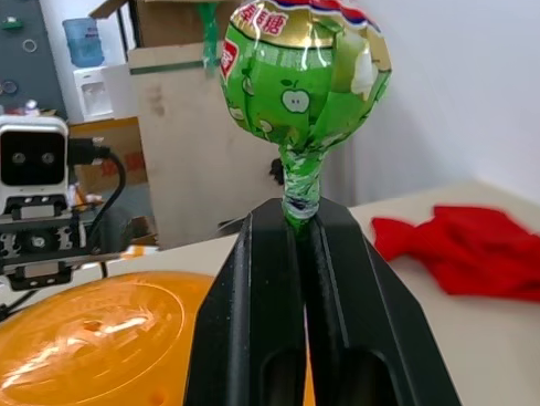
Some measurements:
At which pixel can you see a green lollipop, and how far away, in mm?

(x=306, y=64), 68 mm

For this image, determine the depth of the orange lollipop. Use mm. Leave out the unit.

Not in view.

